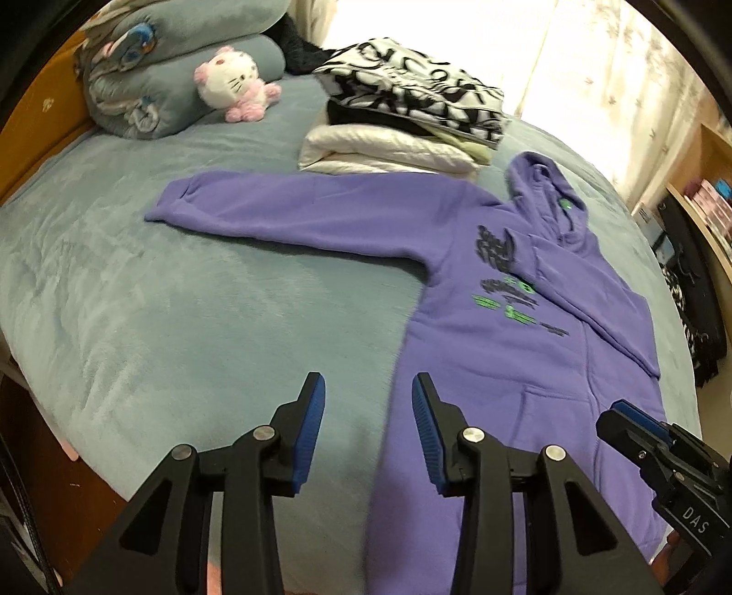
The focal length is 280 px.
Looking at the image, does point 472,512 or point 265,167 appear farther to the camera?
point 265,167

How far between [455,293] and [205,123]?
690 mm

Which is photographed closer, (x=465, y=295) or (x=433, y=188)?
(x=465, y=295)

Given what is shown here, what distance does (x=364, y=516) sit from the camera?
167 mm

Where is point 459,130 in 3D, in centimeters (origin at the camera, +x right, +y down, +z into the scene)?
(13.4, -25.8, 32.7)

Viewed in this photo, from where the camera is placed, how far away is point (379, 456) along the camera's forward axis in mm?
194

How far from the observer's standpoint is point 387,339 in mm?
255

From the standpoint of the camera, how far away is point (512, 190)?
46.4 centimetres

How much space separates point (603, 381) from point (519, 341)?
15.4 centimetres

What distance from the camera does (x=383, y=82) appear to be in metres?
0.28

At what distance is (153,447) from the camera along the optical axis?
0.523ft

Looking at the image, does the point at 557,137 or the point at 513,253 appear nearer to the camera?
the point at 513,253

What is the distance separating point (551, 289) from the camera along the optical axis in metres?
0.33

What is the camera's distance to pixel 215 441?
0.18 meters

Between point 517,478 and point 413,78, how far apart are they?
470mm

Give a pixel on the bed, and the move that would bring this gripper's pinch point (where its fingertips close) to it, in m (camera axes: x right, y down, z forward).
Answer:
[160,321], offset (-0.199, -0.025, 0.093)

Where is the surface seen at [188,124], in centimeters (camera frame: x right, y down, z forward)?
(-43.6, -45.9, 48.0)

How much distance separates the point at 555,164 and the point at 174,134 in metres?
0.95
